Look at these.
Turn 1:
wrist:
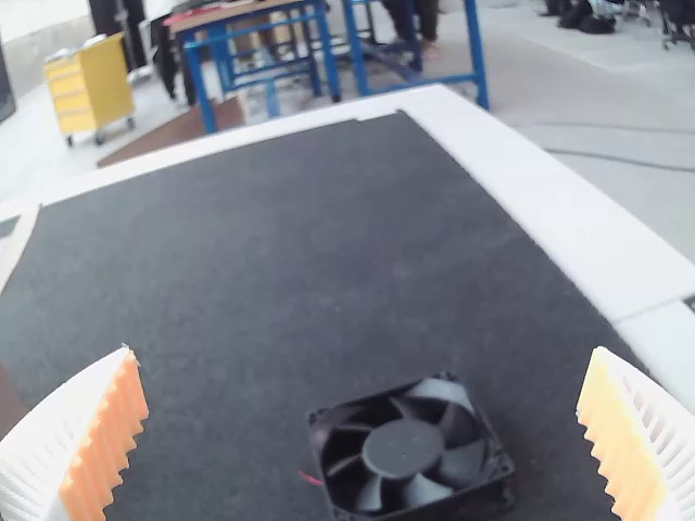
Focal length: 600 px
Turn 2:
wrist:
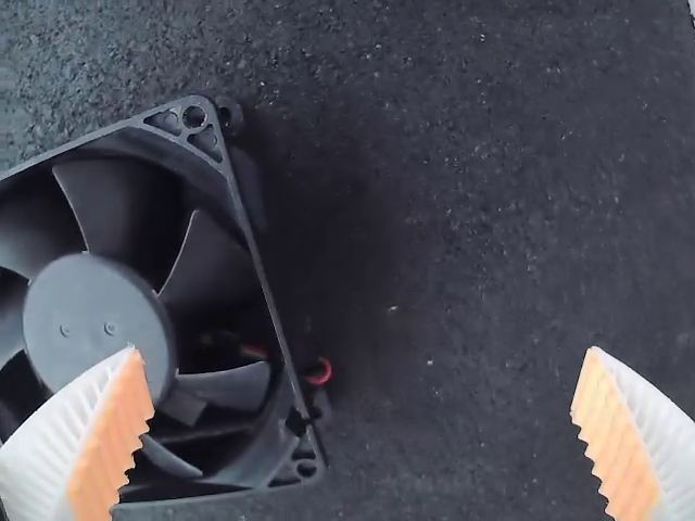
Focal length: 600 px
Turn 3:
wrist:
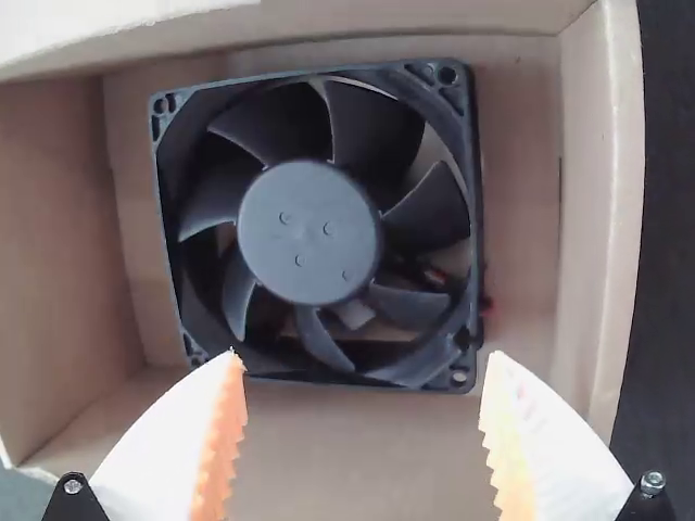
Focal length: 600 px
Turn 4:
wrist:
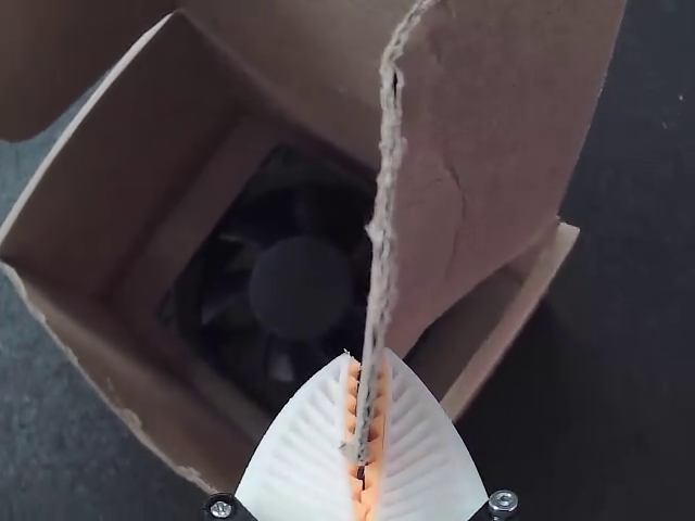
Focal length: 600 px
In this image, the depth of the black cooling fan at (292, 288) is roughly 243 millimeters.
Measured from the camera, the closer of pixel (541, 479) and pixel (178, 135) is pixel (541, 479).
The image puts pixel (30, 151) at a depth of 320 millimeters.
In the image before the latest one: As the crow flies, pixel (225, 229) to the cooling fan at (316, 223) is 51 millimeters.
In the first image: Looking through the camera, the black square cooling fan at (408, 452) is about 301 millimeters away.
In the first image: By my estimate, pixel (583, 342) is 392 millimeters from the camera.
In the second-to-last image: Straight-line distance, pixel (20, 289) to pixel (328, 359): 104 millimeters.
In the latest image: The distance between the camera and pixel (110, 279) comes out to 266 millimeters.
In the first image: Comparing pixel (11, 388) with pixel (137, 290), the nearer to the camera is pixel (11, 388).
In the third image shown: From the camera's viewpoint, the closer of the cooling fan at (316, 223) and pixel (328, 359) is the cooling fan at (316, 223).
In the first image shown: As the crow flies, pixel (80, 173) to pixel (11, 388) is 3534 millimeters.
